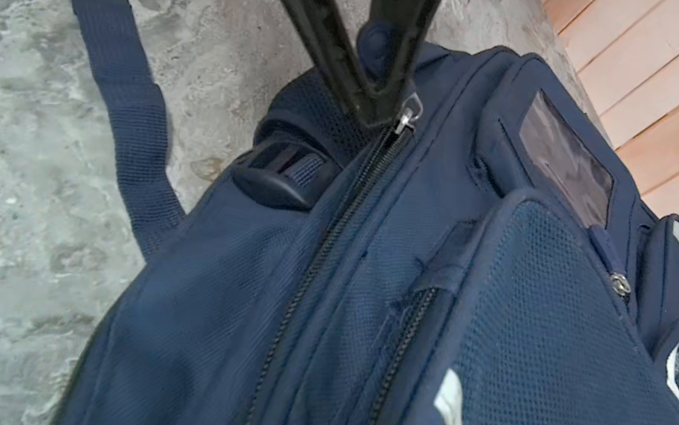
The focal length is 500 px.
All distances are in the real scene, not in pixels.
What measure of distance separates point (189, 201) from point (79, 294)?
59mm

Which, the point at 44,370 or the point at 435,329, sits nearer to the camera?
the point at 435,329

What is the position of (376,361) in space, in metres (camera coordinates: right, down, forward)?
(0.009, 0.035, 0.121)

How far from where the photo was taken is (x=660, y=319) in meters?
0.254

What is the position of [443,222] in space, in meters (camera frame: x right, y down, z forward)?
(0.037, 0.004, 0.175)

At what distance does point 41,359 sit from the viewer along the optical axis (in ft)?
0.542

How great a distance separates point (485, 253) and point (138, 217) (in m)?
0.138

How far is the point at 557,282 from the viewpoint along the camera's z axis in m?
0.166

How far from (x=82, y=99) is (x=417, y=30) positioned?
0.146 m

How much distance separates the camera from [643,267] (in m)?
0.281

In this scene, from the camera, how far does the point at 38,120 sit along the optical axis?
0.684ft

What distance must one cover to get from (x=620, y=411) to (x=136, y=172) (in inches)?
8.15

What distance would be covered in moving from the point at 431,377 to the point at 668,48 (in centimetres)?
62.9

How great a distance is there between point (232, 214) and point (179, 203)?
0.062 m

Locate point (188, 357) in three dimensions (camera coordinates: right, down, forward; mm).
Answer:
(-41, 38, 138)

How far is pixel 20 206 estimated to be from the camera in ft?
0.616

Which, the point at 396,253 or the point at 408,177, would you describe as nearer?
the point at 396,253

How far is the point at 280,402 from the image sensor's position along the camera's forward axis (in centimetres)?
11.3

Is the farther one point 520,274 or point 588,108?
point 588,108

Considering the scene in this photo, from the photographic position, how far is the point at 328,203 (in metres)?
0.162

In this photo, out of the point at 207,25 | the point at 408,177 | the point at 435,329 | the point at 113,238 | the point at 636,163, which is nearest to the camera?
the point at 435,329

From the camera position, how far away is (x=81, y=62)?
0.763 feet

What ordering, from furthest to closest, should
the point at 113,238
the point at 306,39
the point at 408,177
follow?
the point at 113,238 > the point at 408,177 > the point at 306,39
